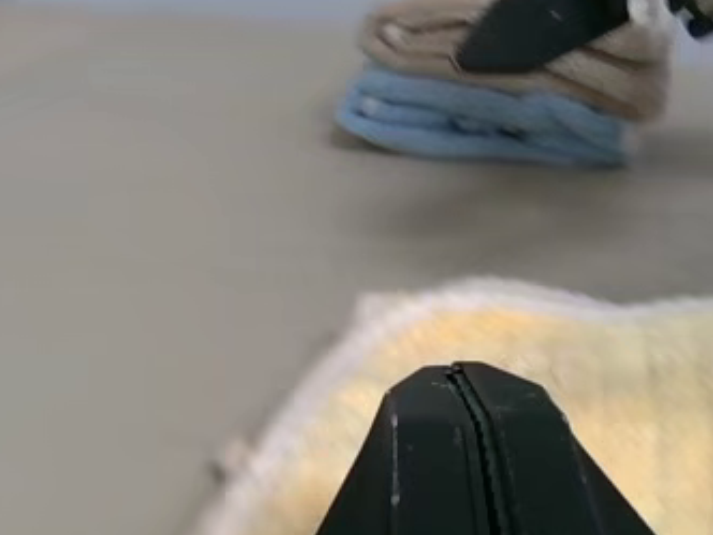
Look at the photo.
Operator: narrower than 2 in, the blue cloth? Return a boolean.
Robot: True
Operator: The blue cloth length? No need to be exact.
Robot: About 5 in.
